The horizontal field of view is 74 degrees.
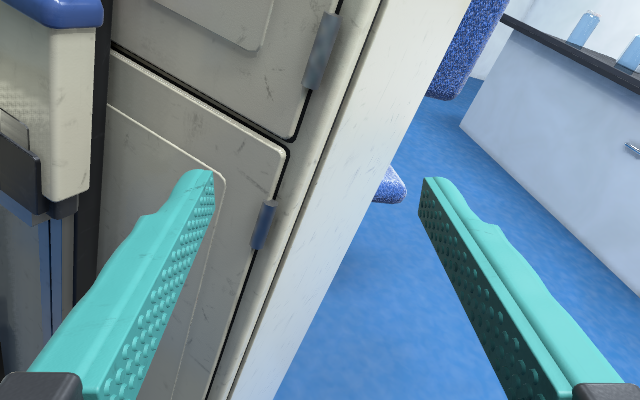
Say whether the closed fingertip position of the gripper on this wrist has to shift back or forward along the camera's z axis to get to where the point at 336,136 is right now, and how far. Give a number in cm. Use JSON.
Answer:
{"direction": "forward", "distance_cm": 5.1}

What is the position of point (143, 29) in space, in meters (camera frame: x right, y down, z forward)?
(-0.093, -0.090, 0.223)

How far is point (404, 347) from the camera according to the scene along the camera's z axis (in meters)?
1.404

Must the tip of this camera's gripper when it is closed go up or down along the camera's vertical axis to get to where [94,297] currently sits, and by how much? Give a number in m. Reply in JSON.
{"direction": "down", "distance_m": 0.024}

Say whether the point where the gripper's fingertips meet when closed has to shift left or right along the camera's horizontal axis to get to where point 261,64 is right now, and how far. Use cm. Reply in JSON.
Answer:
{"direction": "left", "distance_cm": 2.7}

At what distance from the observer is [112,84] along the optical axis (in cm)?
24.9

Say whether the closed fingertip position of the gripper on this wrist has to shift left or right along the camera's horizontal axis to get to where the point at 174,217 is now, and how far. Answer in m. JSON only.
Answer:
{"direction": "left", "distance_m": 0.043}

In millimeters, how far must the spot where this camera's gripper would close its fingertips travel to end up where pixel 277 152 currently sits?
55

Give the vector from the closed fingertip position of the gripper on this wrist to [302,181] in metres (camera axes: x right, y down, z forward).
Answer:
(-0.008, -0.007, 0.053)

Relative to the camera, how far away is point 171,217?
126 mm

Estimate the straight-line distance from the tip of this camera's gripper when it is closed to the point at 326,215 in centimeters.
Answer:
13.4

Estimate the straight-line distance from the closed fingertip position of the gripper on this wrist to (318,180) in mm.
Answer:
66

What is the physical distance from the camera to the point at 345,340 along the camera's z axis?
134.6cm

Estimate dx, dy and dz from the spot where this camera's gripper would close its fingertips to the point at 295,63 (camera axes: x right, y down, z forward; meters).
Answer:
(-0.010, -0.059, 0.024)

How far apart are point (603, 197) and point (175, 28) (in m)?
2.769

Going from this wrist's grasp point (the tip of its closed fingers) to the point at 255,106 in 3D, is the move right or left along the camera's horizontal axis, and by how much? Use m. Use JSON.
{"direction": "left", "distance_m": 0.031}

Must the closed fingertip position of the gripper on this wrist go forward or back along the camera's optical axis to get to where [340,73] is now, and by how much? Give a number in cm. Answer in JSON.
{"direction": "forward", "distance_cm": 2.1}

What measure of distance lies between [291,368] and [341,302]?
1.098 ft

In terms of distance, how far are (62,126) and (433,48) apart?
0.838 feet

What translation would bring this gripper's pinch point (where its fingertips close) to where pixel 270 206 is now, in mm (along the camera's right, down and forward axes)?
(-26, 6, 59)
